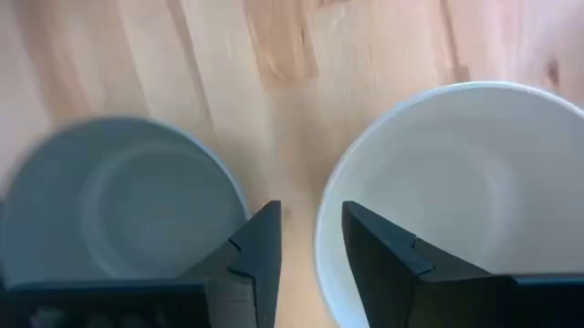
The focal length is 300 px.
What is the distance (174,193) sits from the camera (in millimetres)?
233

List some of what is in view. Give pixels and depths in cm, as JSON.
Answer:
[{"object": "glossy white bowl", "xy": [456, 196], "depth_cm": 22.7}, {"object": "matte grey bowl", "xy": [114, 210], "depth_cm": 23.5}]

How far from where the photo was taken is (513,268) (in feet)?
0.728

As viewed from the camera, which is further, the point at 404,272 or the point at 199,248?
the point at 199,248

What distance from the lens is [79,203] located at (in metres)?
0.225

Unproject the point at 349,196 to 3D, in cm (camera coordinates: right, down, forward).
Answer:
(4.4, 2.5, 22.8)

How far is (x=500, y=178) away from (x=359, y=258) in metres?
0.198

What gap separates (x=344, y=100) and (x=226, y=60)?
93mm

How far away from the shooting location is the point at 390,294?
7.1 centimetres

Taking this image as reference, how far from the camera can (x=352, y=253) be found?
0.095m

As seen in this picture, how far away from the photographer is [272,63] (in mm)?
220

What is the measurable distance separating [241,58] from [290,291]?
18.8 centimetres

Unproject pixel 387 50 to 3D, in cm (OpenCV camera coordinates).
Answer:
(7.1, -8.3, 21.8)

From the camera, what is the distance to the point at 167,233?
237 millimetres

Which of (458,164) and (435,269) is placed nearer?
(435,269)

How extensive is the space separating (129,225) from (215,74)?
0.139 metres

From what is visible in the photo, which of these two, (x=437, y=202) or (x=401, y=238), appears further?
(x=437, y=202)

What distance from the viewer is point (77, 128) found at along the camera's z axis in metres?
0.173
